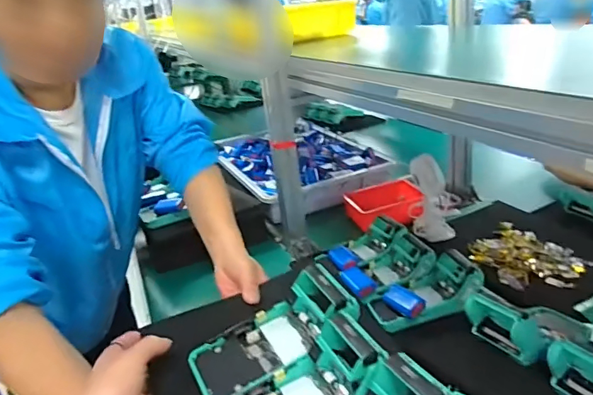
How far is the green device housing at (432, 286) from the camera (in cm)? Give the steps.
Opposite edges: (382, 327), (476, 266)
Real span ≈ 17.4 cm
Span in pixels = √((476 − 382)² + (327 − 266)²) = 112 px
Focal length ≈ 460 px
Depth = focal length × real span / span in pixels = 460 × 17.4 / 112 = 71.5 cm
